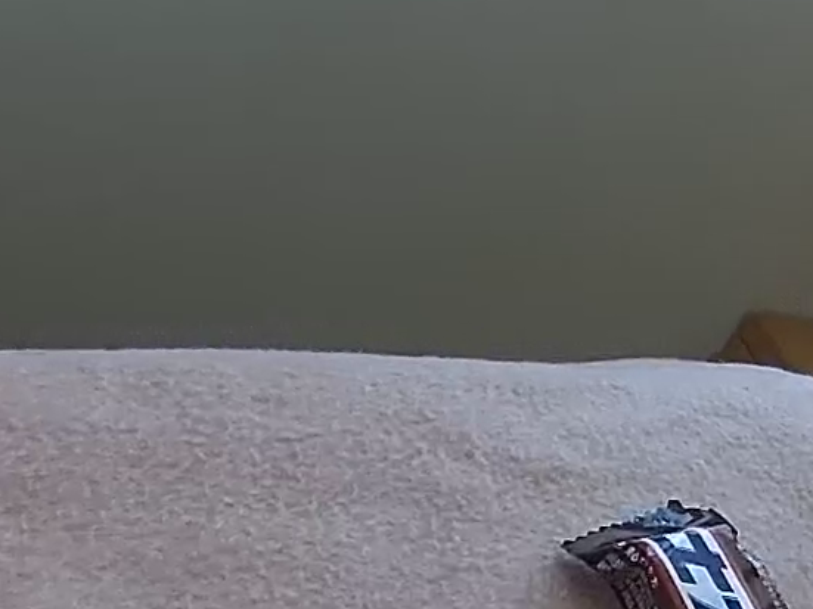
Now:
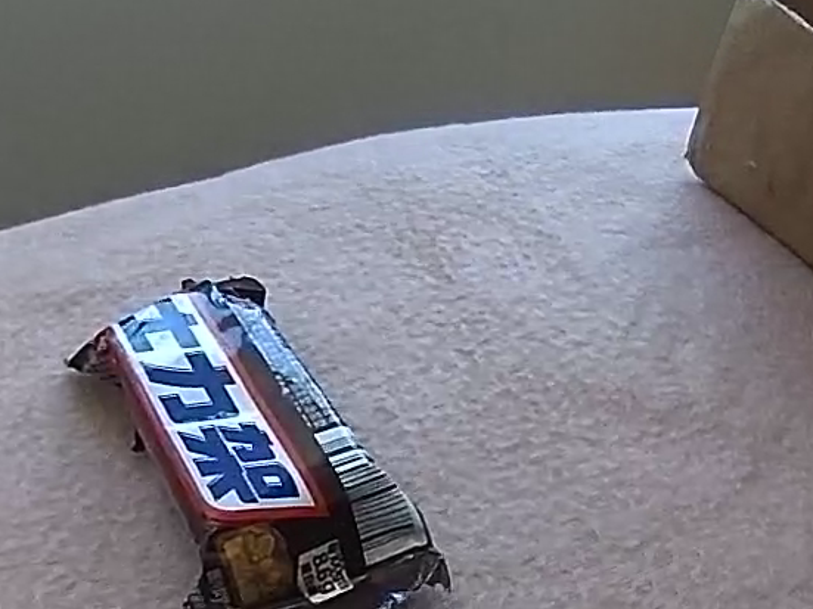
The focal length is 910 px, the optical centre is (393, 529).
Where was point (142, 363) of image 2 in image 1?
[688, 594]
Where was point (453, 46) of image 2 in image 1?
[666, 214]
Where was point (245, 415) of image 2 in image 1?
out of view
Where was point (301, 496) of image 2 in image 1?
out of view
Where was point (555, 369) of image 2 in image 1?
out of view
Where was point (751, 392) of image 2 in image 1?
out of view
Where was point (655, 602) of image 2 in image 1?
out of view
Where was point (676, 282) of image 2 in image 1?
out of view
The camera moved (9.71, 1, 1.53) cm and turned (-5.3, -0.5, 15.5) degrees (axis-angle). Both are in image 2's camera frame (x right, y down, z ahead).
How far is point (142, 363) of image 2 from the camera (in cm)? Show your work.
Match in image 1: (688, 594)
Lens distortion: too large to triangulate
Depth by eye: about 14.6 cm
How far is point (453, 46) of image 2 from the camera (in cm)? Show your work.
Match in image 1: (666, 214)
Lens distortion: too large to triangulate
Depth by eye: about 64.8 cm
